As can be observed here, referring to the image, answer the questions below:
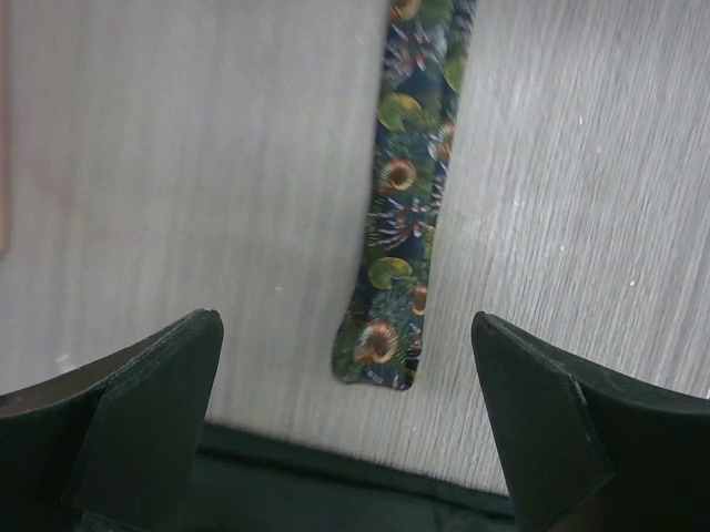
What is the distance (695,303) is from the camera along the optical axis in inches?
9.38

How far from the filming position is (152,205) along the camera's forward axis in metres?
0.26

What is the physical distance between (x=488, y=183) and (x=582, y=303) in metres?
0.09

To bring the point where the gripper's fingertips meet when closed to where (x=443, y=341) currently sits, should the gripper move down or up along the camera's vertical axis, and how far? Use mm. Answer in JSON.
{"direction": "down", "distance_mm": 24}

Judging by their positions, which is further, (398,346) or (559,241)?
(559,241)

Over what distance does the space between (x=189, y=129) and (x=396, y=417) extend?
20.9 cm

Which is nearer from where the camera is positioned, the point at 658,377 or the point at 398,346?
the point at 398,346

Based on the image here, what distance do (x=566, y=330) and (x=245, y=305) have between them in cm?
18.6

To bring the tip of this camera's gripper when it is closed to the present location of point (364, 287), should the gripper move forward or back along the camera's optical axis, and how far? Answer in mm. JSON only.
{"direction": "forward", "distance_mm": 72}

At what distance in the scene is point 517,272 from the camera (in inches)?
9.64

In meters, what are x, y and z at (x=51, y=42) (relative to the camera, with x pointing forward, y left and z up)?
(0.254, 0.180, 0.133)

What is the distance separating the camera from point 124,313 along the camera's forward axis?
0.27 m

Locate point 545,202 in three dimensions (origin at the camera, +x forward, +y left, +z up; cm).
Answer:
(24.0, -10.4, 3.7)

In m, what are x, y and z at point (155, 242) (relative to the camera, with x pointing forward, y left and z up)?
(0.261, 0.120, 0.016)

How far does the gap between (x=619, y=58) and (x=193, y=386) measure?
0.849 feet

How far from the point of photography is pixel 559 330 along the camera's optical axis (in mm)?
246

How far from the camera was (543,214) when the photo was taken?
240mm

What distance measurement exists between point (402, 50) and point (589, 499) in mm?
224

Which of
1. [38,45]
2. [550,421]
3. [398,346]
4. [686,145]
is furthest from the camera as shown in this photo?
[38,45]

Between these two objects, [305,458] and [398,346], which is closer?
[398,346]

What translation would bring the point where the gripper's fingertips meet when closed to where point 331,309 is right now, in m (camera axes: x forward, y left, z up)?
(0.107, 0.011, -0.006)

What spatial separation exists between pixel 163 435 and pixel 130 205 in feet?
0.64

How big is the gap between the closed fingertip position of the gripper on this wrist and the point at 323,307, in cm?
10.8

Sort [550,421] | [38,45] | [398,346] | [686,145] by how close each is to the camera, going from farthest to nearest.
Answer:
[38,45], [686,145], [398,346], [550,421]

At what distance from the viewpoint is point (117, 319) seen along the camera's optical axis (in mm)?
268

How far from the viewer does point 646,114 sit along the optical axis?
230 millimetres

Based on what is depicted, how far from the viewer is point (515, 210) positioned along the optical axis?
0.792ft
